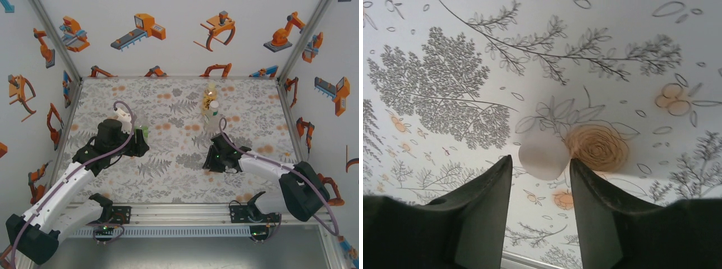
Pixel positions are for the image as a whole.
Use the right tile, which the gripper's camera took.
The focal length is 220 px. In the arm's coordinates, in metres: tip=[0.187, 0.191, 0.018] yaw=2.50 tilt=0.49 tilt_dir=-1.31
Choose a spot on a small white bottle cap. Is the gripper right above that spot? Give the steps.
Small white bottle cap: at (542, 155)
Going straight down, the gripper lands at: (541, 161)
Error right in the image ≈ 0.003 m
Error up in the image ≈ 0.009 m
Image right, in the arm's axes = (cos(yaw), sin(yaw)) = (cos(2.50), sin(2.50)) = (-0.801, 0.598)
Image up, in the arm's axes = (-sin(yaw), cos(yaw)) = (-0.598, -0.801)
Move = error right × image right + error up × image up = 0.003 × (-0.801, 0.598) + 0.009 × (-0.598, -0.801) = (-0.008, -0.005) m
New position = tip + move = (0.187, 0.191) + (-0.008, -0.005) = (0.179, 0.186) m
Distance to move = √((-0.008)² + (-0.005)²) = 0.009 m
Lined up (within 0.02 m)? 0.009 < 0.02, so yes
